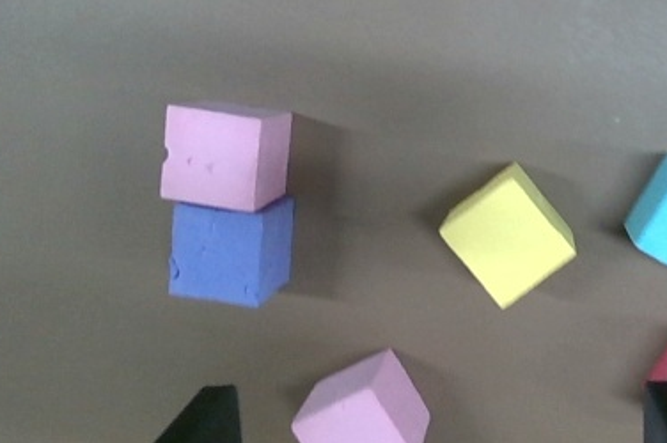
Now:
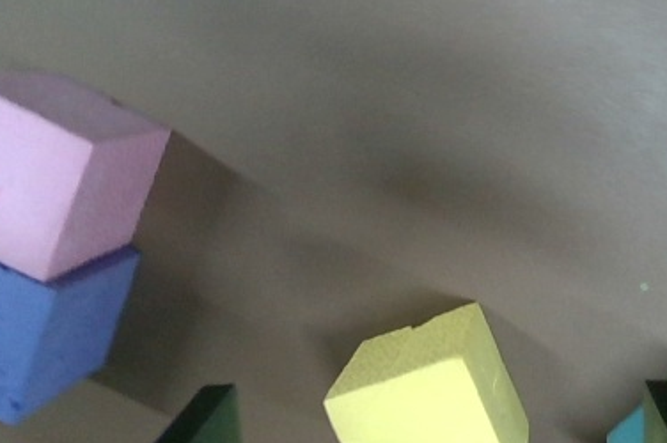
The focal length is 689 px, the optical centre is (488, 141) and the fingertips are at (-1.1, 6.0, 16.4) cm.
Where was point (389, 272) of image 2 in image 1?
[454, 161]
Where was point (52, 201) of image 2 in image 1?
[245, 161]
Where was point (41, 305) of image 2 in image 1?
[256, 226]
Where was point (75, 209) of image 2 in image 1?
[259, 163]
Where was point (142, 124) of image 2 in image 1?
[276, 112]
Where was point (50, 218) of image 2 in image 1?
[247, 172]
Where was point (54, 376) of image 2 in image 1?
[269, 278]
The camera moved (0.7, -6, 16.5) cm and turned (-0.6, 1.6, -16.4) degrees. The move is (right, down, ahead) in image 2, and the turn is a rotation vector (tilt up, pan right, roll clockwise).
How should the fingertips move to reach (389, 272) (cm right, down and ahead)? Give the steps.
Match in image 1: (454, 161)
Lens distortion: small
Corrected for the turn = (454, 161) rotated by (0.6, -1.6, 16.4) degrees = (432, 141)
Parallax in y = 141 − 272 = -131 px
Pixels from centre = 141 − 141 = 0 px
Depth = (focal length × move down − pixels from centre × move ahead) ÷ parallax = (689 × (-6) − 0 × 16.5) ÷ (-131) = (-4134 − 0) ÷ (-131) = -4134 ÷ (-131) = 31.6 cm
Right of the camera = (x − centre x) × depth ÷ focal length = (389 − 488) × 31.6 ÷ 689 = -4.5 cm
Down from the camera = (y − centre y) × depth ÷ focal length = (272 − 141) × 31.6 ÷ 689 = 6.0 cm
Offset = (right, down, depth) − fingertips = (-4.5, 6.0, 31.6) − (-1.1, 6.0, 16.4) = (-3.4, 0.0, 15.2) cm
Between the fingers? no
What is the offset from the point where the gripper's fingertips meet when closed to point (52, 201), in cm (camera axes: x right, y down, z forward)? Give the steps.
Match in image 1: (245, 161)
Lens distortion: small
Corrected for the turn = (245, 161) rotated by (0.6, -1.6, 16.4) degrees = (229, 81)
Parallax in x = 229 − 52 = 177 px
Pixels from centre = 229 − 488 = -259 px
Depth = (focal length × move right − pixels from centre × move ahead) ÷ parallax = (689 × 0.7 − (-259) × 16.5) ÷ 177 = (482.3 − (-4273.5)) ÷ 177 = 4755.8 ÷ 177 = 26.9 cm
Right of the camera ≈ -17.3 cm
Down from the camera ≈ 2.4 cm
Offset = (right, down, depth) − fingertips = (-17.3, 2.4, 26.9) − (-1.1, 6.0, 16.4) = (-16.2, -3.6, 10.5) cm
Between the fingers? no
